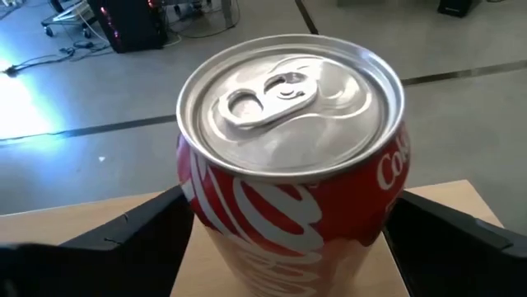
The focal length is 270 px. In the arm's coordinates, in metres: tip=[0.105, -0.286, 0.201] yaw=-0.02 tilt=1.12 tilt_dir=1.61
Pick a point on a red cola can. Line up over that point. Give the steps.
Red cola can: pixel (288, 166)
Going straight down, the gripper lands at: (293, 195)
Offset right in the image ≈ -0.001 m
Offset up in the image ≈ -0.015 m (measured parallel to the ground, though from here the point appears above the landing spot)
Image right, in the arm's axes = (cos(yaw), sin(yaw)) = (cos(-0.02), sin(-0.02)) = (1.000, -0.020)
Image up, in the arm's axes = (-sin(yaw), cos(yaw)) = (0.020, 1.000)
Move = offset right * image right + offset up * image up = -0.001 * (1.000, -0.020) + (-0.015) * (0.020, 1.000) = (-0.001, -0.015) m
Goal = tip + move = (0.105, -0.286) + (-0.001, -0.015) = (0.104, -0.301) m
Length of the move = sqrt((-0.001)^2 + (-0.015)^2) = 0.015 m
Lined up before the move (within 0.02 m)? 0.015 < 0.02, so yes
